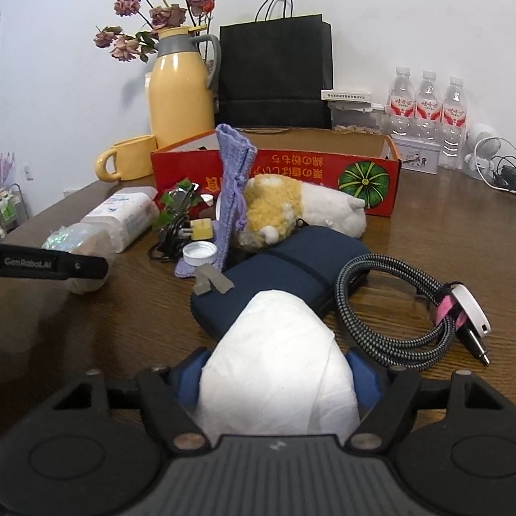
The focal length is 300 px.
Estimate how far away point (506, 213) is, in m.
0.384
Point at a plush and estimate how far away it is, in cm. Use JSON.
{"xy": [277, 200], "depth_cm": 23.8}
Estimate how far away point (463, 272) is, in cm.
24.8
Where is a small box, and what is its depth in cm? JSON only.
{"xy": [418, 155], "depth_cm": 52.0}
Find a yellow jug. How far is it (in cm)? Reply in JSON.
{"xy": [180, 93], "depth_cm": 48.8}
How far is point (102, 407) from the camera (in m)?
0.063
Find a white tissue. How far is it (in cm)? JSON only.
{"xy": [279, 376], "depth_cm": 10.5}
